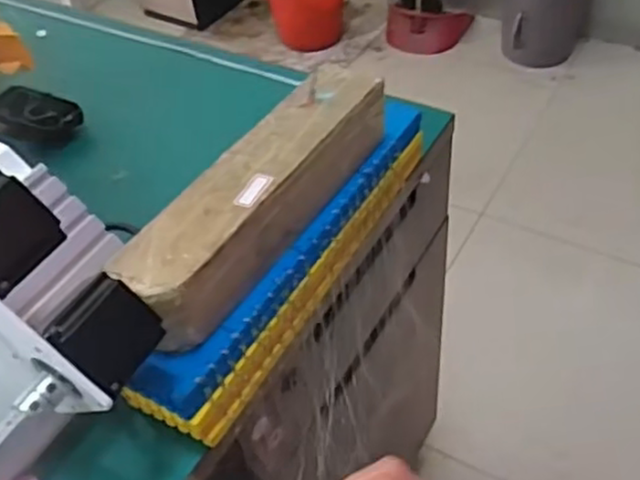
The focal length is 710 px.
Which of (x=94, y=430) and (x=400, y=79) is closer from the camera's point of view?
(x=94, y=430)

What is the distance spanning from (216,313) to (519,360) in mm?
1272

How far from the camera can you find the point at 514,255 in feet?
5.60

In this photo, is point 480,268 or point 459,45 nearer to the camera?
point 480,268

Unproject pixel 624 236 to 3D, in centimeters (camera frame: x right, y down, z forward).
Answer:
(67.2, -0.7, 155.7)

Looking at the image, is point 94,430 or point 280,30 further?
point 280,30

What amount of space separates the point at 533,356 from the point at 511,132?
64.9cm

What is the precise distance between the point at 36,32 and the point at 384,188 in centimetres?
61.8

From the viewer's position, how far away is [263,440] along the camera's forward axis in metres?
0.58

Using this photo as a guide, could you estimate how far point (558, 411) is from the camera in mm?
1526

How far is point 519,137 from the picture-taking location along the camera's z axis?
6.262 feet

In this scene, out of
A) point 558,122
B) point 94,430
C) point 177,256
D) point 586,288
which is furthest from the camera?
point 558,122

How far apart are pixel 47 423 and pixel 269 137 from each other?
269 millimetres

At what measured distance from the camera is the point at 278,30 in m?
2.66

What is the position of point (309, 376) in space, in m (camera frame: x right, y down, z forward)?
(-0.009, 0.118, 0.615)

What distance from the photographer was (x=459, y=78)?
7.423 ft

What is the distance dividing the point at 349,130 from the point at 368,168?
2.06 inches

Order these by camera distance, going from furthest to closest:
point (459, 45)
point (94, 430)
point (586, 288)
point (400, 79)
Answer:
point (459, 45), point (400, 79), point (586, 288), point (94, 430)

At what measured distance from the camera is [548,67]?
2.33 metres

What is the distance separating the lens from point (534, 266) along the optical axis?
5.479ft

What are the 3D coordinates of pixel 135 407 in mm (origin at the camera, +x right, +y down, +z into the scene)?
(-137, 125, 529)

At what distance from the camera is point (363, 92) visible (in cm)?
59.3

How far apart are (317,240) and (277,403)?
0.14 meters
